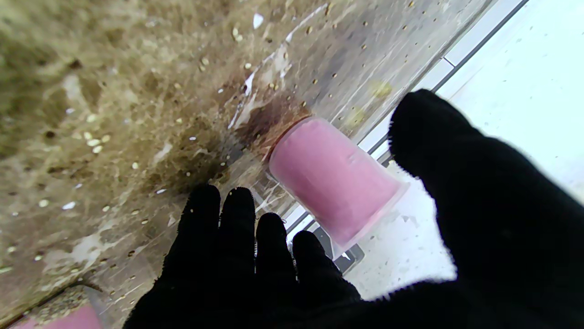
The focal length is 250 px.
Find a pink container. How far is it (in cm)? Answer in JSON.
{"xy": [347, 190], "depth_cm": 15.0}
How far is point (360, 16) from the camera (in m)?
0.140
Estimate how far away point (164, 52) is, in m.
0.074
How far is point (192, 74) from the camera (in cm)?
8.7
